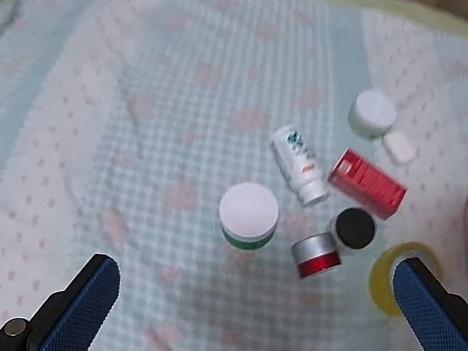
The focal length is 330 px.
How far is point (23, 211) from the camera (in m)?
0.37
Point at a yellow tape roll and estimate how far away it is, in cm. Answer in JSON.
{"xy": [379, 275], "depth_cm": 36.7}
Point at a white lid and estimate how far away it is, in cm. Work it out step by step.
Position in the image: (247, 206)
Opposite edges: (248, 182), (248, 242)
Apparent span = 242 − 182 = 60 px
Real span ≈ 6.9 cm
Distance = focal length × real span ÷ apparent span = 330 × 6.9 ÷ 60 = 38.0 cm
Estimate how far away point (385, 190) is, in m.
0.40
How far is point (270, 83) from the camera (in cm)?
50.6
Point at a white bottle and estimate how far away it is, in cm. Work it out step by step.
Position in the image: (297, 163)
Opposite edges: (280, 128), (316, 202)
Apparent span = √((316 − 280)² + (202 − 128)²) = 82 px
Real span ≈ 10.7 cm
Distance = focal length × real span ÷ apparent span = 330 × 10.7 ÷ 82 = 43.1 cm
